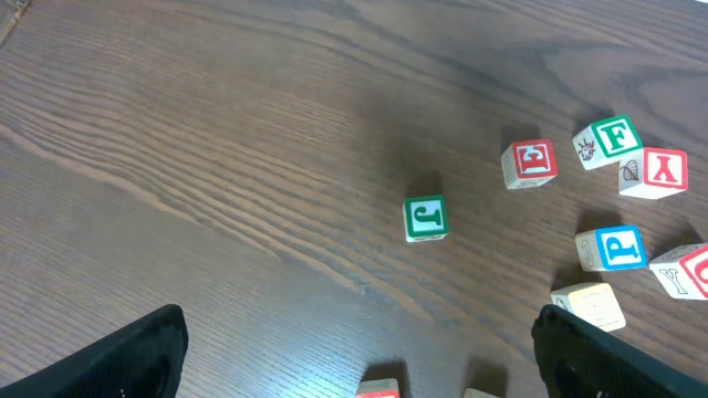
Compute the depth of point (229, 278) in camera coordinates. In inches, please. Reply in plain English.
The camera sees point (229, 278) at a depth of 11.9 inches.
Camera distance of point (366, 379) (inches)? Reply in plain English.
In camera coordinates, point (366, 379) has a depth of 10.9 inches.
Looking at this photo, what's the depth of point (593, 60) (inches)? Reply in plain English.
Relative to the camera, point (593, 60) sits at a depth of 12.5 inches.
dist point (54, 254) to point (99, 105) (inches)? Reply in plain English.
The distance separating point (54, 254) and point (99, 105) is roughly 5.8 inches.
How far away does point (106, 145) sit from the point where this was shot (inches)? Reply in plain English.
The camera is separated from point (106, 145) by 13.5 inches.
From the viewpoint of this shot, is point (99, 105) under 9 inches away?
No.
